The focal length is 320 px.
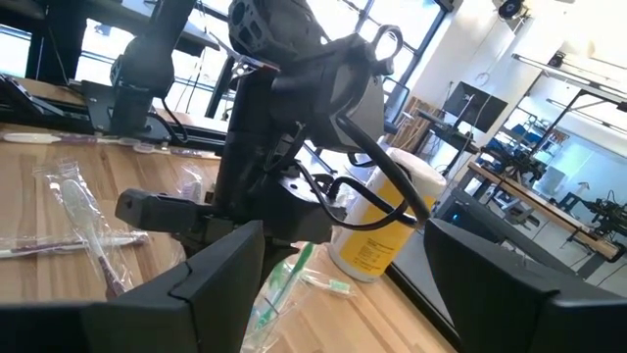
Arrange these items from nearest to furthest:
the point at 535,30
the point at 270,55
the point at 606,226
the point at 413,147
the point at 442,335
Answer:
1. the point at 270,55
2. the point at 442,335
3. the point at 606,226
4. the point at 413,147
5. the point at 535,30

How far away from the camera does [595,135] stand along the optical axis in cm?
414.2

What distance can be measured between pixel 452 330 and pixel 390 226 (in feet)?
0.655

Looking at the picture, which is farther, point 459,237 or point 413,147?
point 413,147

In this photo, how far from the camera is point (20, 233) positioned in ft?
1.077

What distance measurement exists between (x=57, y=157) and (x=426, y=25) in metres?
5.213

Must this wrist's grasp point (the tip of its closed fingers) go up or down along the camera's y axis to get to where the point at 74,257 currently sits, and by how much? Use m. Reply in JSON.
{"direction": "down", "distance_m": 0.068}

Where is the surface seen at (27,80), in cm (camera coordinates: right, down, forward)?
(-52.8, -17.2, 56.8)

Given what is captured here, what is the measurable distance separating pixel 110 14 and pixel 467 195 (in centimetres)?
310.0

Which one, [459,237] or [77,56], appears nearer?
[459,237]

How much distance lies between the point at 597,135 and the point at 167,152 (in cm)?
530.0

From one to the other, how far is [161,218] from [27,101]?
0.447m

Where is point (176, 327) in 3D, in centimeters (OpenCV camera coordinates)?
(-2.4, 2.5, 5.2)

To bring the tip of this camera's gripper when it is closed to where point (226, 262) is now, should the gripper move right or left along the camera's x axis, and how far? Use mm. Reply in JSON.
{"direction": "left", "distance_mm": 32}

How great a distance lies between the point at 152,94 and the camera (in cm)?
55.5

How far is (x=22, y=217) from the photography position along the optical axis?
34.6 centimetres

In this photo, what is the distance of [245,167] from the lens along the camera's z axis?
247mm

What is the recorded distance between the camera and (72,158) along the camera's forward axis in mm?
461

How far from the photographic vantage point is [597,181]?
3907 mm

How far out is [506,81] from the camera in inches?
199.17

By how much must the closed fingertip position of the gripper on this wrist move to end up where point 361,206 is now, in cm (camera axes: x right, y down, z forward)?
(5.5, 3.0, 40.2)

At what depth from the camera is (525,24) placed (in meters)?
4.917

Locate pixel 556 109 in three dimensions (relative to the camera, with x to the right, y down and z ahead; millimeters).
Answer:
(3525, -995, 4680)

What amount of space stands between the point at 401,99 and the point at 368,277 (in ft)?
15.022

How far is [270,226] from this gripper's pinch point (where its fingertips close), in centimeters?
13.8

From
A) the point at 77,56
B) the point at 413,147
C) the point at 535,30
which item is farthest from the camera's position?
the point at 535,30

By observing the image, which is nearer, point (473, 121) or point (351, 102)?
point (351, 102)
